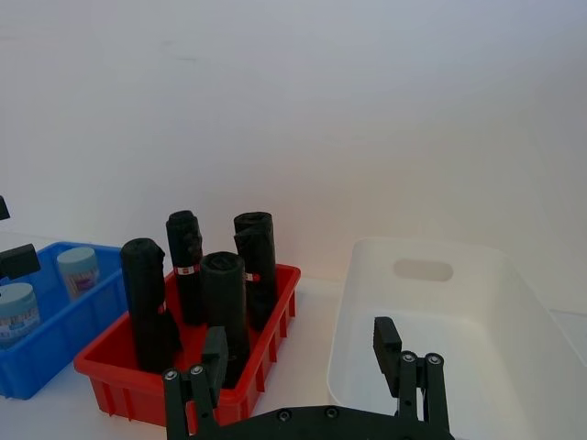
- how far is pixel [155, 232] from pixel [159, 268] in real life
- Around 34.0 cm, point to point.
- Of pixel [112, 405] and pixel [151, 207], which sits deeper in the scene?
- I think pixel [151, 207].
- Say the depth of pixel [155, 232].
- About 69.2 cm from the camera.
